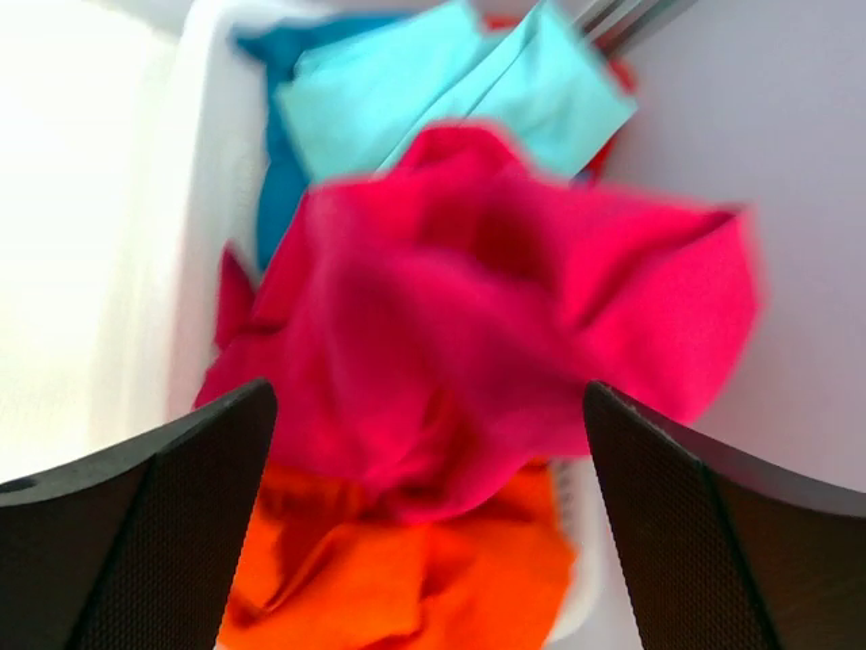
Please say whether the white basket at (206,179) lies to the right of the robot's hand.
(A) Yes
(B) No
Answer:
(B) No
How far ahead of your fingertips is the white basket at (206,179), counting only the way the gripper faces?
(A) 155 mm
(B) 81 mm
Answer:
(A) 155 mm
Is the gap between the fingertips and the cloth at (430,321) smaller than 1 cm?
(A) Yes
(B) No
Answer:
(B) No
